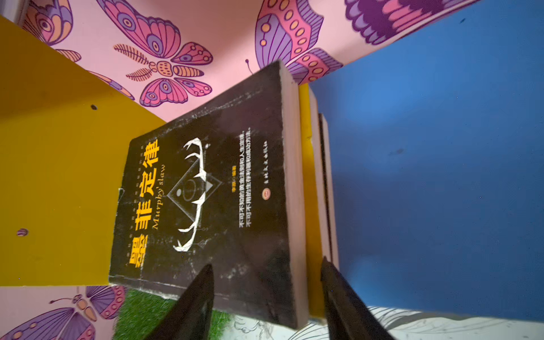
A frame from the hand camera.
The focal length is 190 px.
Q: Can you confirm the jaws are lined up with the black book at (212, 193) to within 2 cm? Reply YES or NO.
A: NO.
Q: What is the depth value of the black book at (212, 193), in centimetres? Just the number.
A: 14.1
